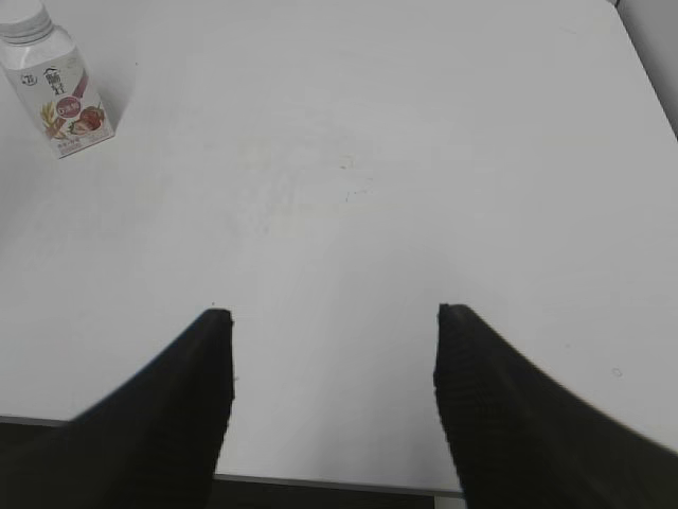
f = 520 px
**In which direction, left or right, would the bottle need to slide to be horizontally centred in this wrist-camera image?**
Right

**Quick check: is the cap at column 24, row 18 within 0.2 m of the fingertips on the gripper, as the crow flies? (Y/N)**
N

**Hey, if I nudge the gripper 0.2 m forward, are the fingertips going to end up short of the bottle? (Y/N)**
Y

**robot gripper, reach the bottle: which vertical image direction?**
Up

